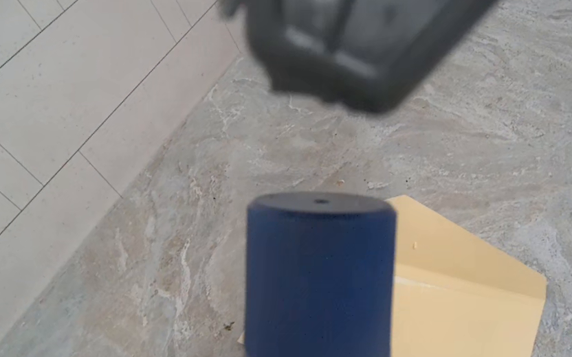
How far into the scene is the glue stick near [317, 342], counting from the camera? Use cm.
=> 6.7 cm.
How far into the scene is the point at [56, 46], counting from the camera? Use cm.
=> 58.0 cm.
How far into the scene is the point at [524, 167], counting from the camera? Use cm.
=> 40.0 cm.
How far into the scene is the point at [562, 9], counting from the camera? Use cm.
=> 51.8 cm.
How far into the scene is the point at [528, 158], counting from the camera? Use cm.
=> 40.3 cm.
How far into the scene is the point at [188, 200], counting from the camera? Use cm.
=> 56.6 cm.
